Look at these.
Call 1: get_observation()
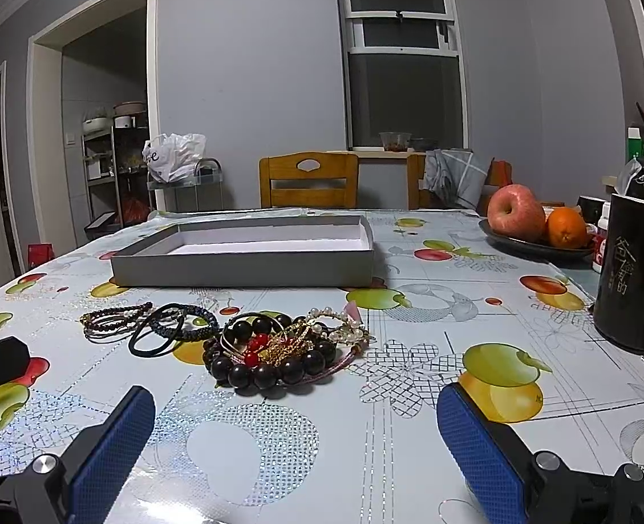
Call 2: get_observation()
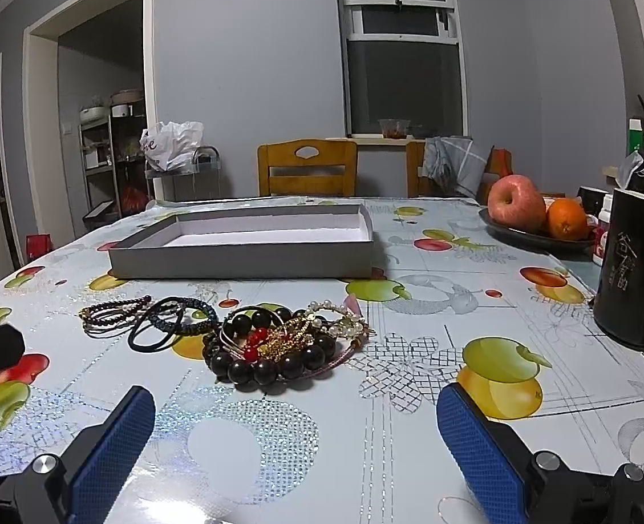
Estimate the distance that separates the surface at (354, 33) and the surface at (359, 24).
0.056 meters
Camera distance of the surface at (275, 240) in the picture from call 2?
0.475 meters
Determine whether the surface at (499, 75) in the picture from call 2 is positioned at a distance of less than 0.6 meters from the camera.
nope
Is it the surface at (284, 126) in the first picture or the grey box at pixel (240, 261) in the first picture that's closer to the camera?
the grey box at pixel (240, 261) in the first picture
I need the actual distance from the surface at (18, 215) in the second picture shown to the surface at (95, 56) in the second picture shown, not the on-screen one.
1.454 meters
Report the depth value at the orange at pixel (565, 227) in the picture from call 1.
0.407 meters
